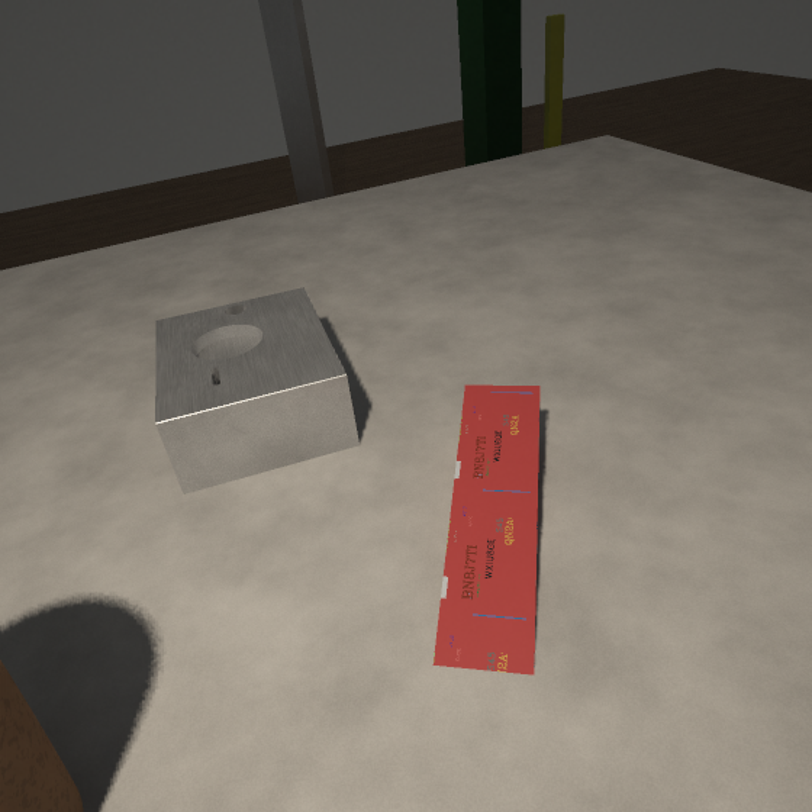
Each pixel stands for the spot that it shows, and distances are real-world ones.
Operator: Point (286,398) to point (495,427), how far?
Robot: 11.9 cm.
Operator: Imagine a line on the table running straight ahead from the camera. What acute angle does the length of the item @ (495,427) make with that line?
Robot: 14 degrees.
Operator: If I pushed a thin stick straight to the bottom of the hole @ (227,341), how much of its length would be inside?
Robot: 0.9 cm.
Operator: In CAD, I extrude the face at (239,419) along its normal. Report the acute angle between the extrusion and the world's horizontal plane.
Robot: 0 degrees.
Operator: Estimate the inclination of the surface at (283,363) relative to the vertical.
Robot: 90 degrees.
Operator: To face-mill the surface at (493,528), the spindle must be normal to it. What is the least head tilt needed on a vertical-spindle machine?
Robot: 15 degrees.
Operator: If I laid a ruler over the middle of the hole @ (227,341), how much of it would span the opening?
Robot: 4.6 cm.
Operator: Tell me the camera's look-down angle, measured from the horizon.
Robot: 35 degrees.
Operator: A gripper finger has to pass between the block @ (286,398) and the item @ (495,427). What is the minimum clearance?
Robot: 6.7 cm.
